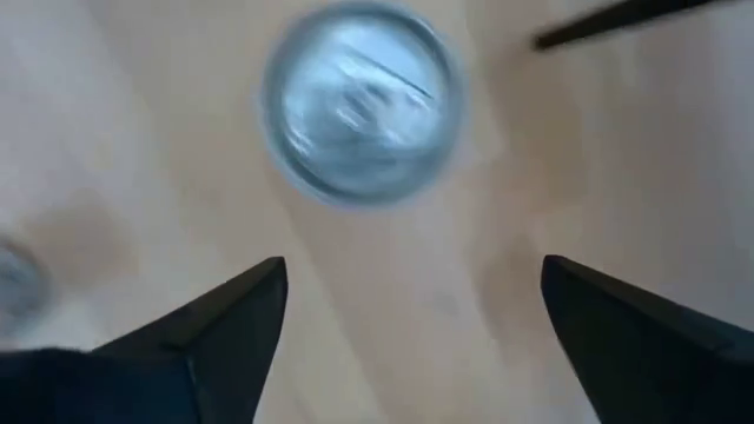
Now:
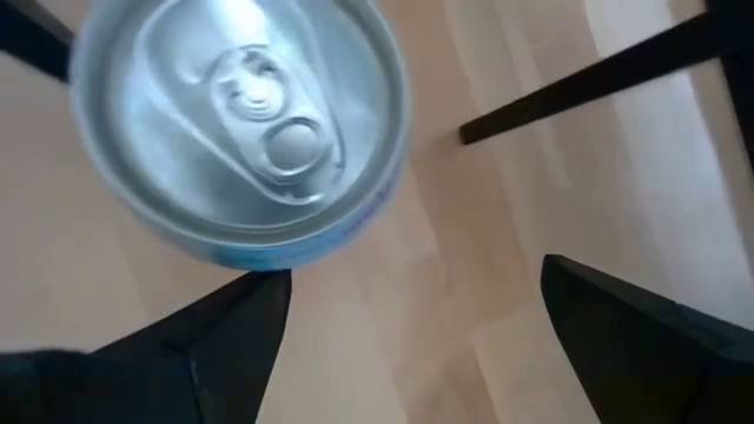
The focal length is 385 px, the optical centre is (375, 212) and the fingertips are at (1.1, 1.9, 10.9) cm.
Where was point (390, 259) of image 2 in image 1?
[461, 161]
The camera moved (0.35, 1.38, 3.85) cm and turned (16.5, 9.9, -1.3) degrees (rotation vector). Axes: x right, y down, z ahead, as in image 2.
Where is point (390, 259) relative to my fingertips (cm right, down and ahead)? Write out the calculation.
Match in image 1: (461, 161)
Lens distortion: small
Corrected for the turn = (461, 161) rotated by (-16.5, -9.9, 1.3) degrees = (393, 274)
Shift in y = 274 - 259 = 15 px
Pixels from centre = 274 - 212 = 62 px
Depth = (focal length · move down - pixels from centre · move ahead) / shift = (385 · 1.38 - 62 · 3.85) / 15 = (531.3 - 238.7) / 15 = 292.6 / 15 = 19.5 cm
Right of the camera = (x - centre x) · depth / focal length = (390 - 375) · 19.5 / 385 = 0.8 cm
Down from the camera = (y - centre y) · depth / focal length = (259 - 212) · 19.5 / 385 = 2.4 cm
From the fingertips = (right, down, depth) - fingertips = (0.8, 2.4, 19.5) - (1.1, 1.9, 10.9) = (-0.3, 0.5, 8.6) cm
Would the fingertips close on that exact spot? no
